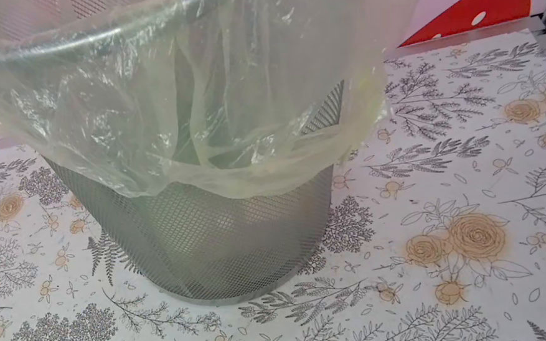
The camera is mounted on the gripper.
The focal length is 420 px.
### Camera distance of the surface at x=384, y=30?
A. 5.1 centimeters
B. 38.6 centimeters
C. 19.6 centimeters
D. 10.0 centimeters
C

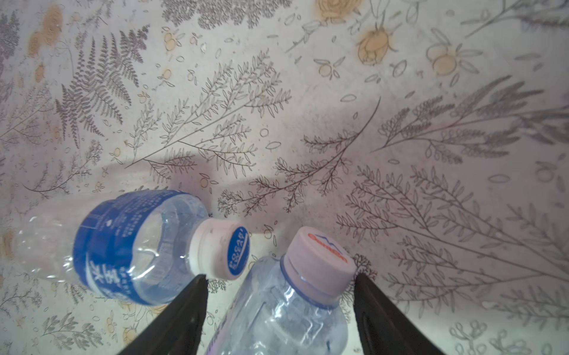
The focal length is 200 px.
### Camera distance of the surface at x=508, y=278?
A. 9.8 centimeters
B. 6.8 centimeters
A

